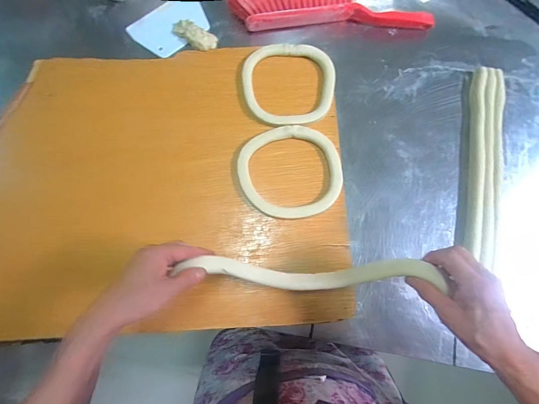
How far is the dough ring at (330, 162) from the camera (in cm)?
51.3
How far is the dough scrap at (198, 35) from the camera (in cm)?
56.9
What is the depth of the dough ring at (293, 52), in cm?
54.4
